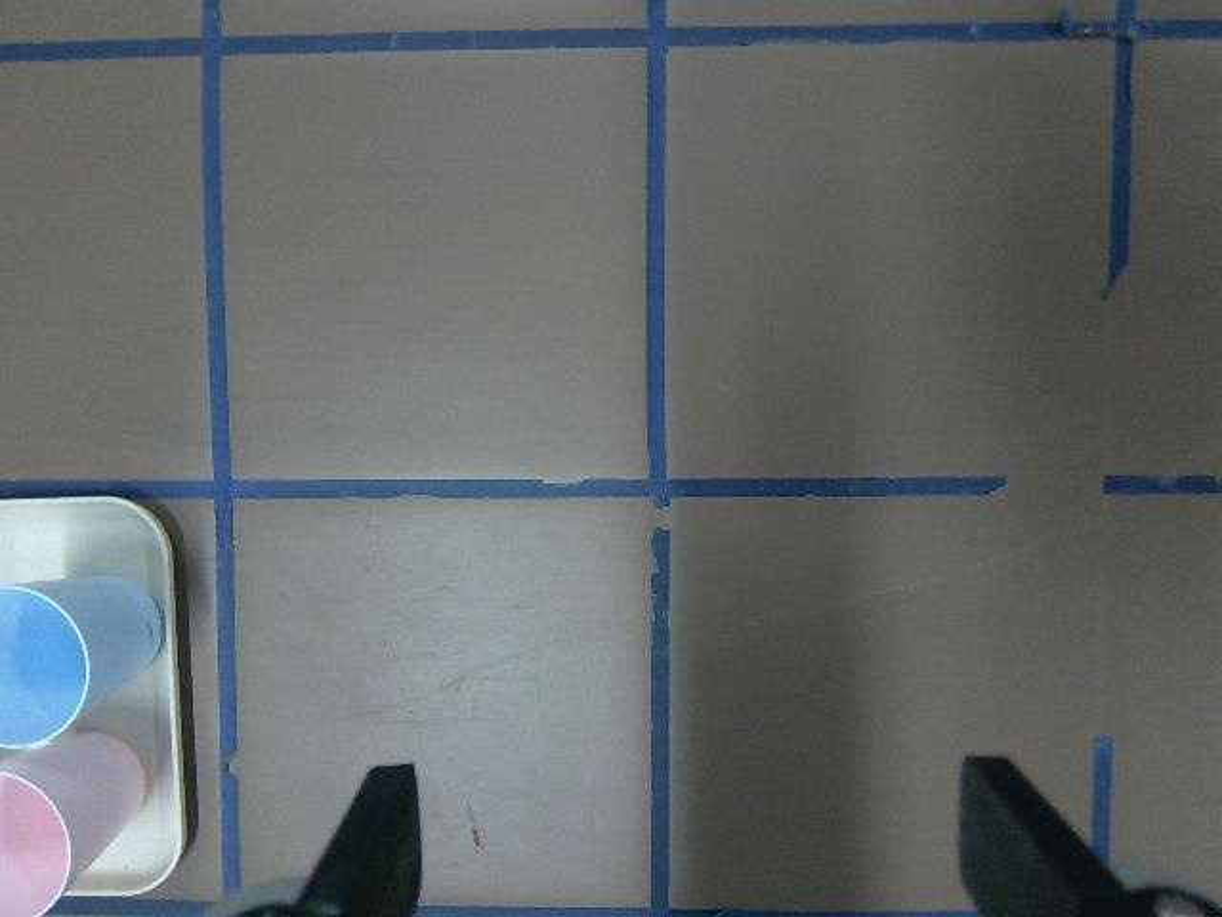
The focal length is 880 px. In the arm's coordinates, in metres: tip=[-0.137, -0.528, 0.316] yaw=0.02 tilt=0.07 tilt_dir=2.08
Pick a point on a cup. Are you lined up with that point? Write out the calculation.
Cup: pixel (69, 793)
Where the gripper would land: (659, 540)
Error right in the picture ≈ -0.291 m
Error up in the picture ≈ -0.113 m
Picture right, in the arm's axes = (cos(yaw), sin(yaw)) = (cos(0.02), sin(0.02)) = (1.000, 0.020)
Picture up, in the arm's axes = (-sin(yaw), cos(yaw)) = (-0.020, 1.000)
Move = error right · picture right + error up · picture up = -0.291 · (1.000, 0.020) + (-0.113) · (-0.020, 1.000) = (-0.289, -0.119) m
Target = tip + move = (-0.137, -0.528) + (-0.289, -0.119) = (-0.426, -0.647) m
Length of the move = √((-0.289)² + (-0.119)²) = 0.313 m
Lined up (within 0.02 m)? 0.313 ≥ 0.02, so no
